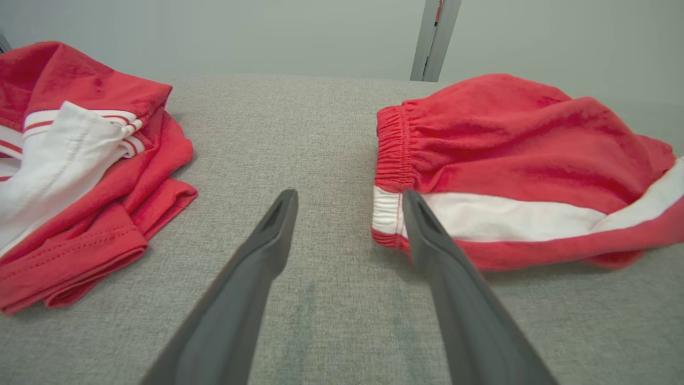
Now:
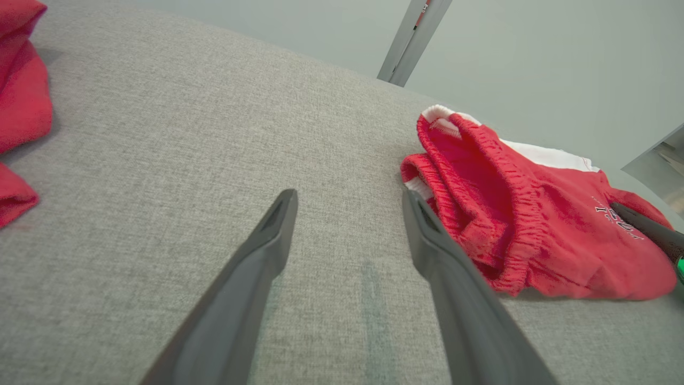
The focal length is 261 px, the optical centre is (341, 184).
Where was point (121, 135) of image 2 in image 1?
[232, 153]
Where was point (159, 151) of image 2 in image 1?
[256, 158]
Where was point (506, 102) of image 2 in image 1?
[550, 70]
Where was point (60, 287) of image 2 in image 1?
[220, 234]
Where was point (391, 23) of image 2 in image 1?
[411, 29]
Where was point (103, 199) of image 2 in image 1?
[232, 189]
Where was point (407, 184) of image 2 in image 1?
hidden
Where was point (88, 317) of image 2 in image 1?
[238, 247]
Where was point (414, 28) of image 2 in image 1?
[435, 24]
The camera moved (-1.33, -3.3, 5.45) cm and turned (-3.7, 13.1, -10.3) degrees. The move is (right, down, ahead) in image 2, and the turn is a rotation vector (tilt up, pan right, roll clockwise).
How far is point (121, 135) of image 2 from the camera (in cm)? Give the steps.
In image 1: (232, 153)
Lens distortion: too large to triangulate
Depth by eye ≈ 13.5 cm
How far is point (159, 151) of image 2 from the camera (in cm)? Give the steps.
In image 1: (256, 158)
Lens distortion: small
With the camera's turn undone = (256, 158) rotated by (3.7, -13.1, 10.3) degrees = (191, 115)
Disparity in y = 115 − 151 = -36 px
Pixels from centre = 115 − 184 = -69 px
Depth = (focal length × move down − pixels from centre × move ahead) / disparity = (261 × (-3.3) − (-69) × 5.45) / (-36) = (-861.3 − (-376.05)) / (-36) = -485.25 / (-36) = 13.5 cm
